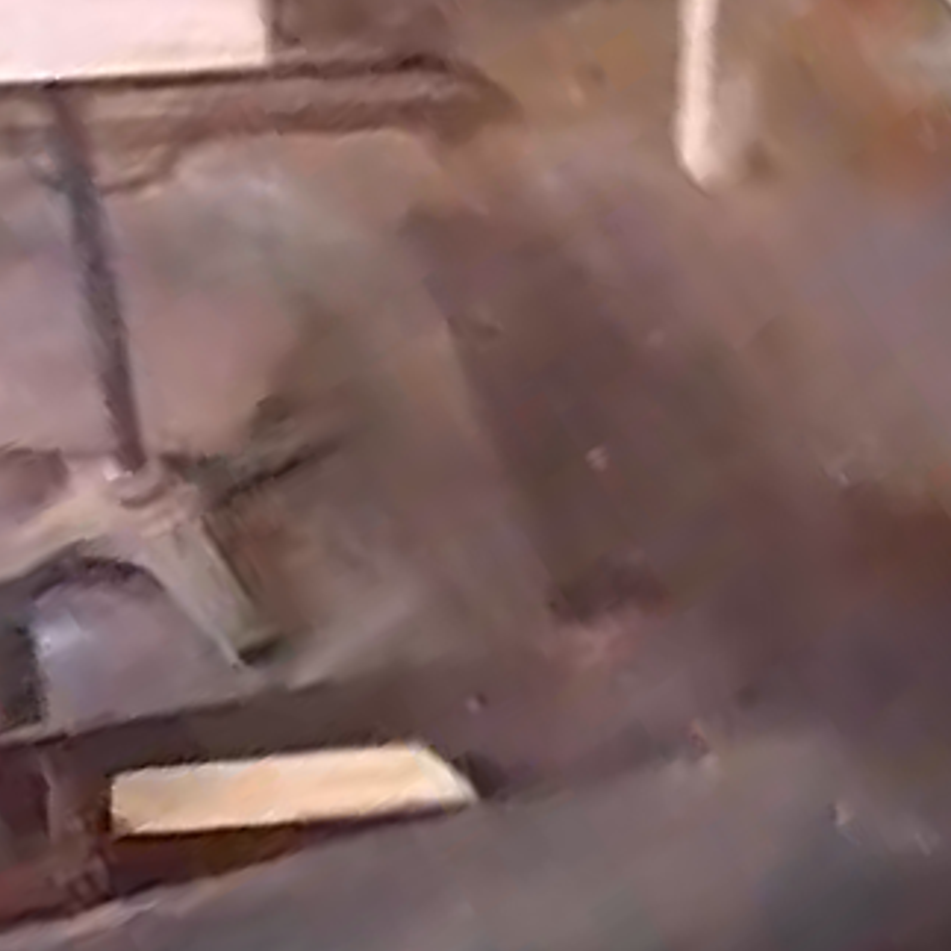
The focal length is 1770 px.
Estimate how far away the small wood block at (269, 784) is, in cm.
151.3
